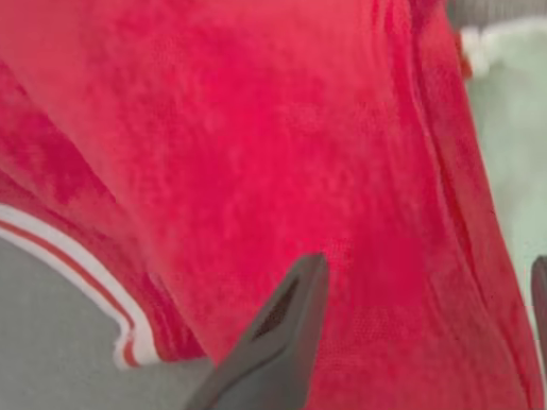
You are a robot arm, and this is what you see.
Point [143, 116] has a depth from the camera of 0.217 m.
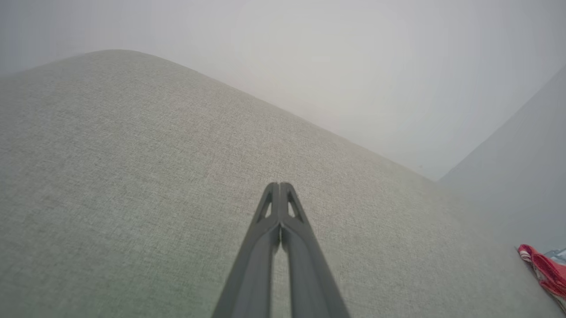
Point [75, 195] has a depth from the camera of 0.166 m.
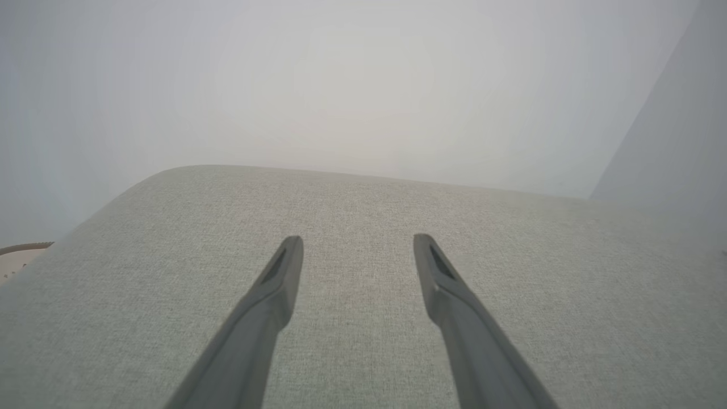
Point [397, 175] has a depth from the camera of 0.702 m.
